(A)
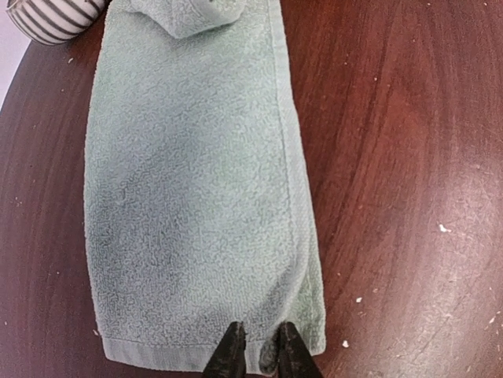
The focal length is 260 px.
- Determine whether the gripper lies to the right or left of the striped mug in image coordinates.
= right
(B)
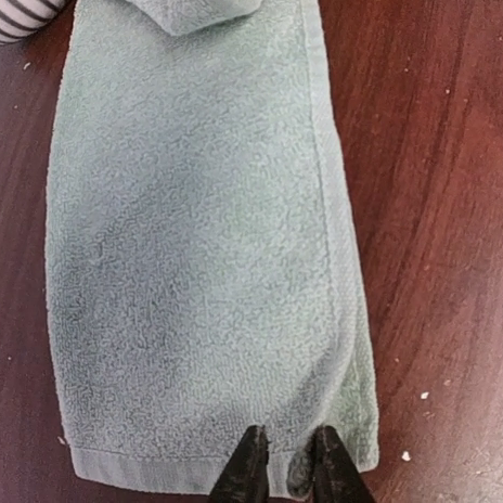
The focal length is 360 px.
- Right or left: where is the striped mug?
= left
